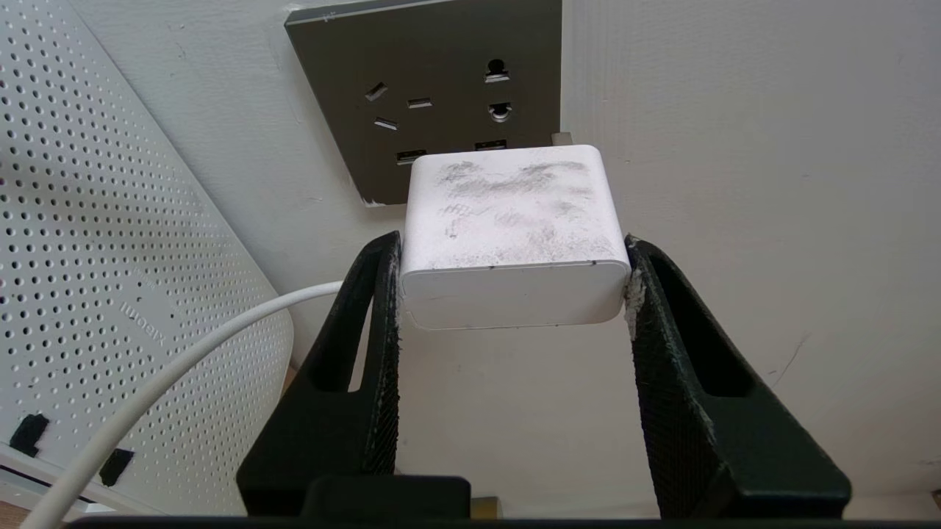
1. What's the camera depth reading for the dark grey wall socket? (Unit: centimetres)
15.0 centimetres
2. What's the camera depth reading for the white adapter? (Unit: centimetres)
11.7 centimetres
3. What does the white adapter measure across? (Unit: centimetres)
5.5 centimetres
